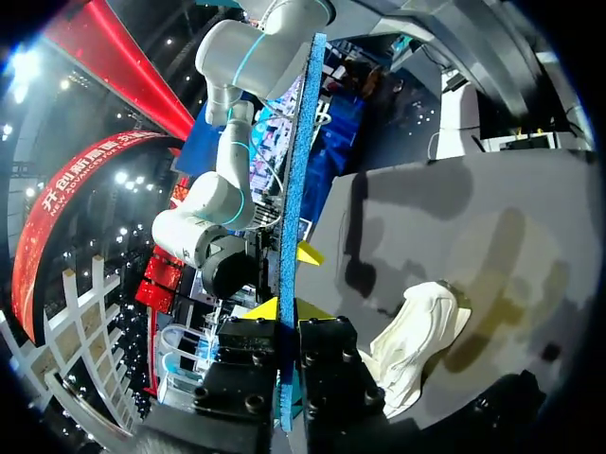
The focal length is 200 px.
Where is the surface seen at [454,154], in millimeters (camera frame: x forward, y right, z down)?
(515, 568, -257)

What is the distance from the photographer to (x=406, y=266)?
38.3cm

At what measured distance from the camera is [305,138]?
0.255 ft

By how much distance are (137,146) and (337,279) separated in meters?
5.55

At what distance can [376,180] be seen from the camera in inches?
24.50

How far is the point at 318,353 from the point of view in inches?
2.70

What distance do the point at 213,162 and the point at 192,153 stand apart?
11.29 inches

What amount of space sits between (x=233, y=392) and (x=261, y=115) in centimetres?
260.7

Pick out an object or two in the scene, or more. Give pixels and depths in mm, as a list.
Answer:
- shoe (417,335): 209 mm
- insole (301,142): 78 mm

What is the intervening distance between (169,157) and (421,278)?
6979 mm

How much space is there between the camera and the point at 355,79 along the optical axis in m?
2.92

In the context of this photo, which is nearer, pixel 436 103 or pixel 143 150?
pixel 436 103

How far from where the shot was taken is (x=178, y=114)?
4075mm

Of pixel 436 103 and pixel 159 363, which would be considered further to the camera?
pixel 159 363

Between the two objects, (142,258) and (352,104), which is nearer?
(352,104)

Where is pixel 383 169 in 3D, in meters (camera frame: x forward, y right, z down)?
(0.601, 0.287, -0.187)

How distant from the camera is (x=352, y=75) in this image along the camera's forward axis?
2899 mm

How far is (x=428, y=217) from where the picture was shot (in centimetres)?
36.6
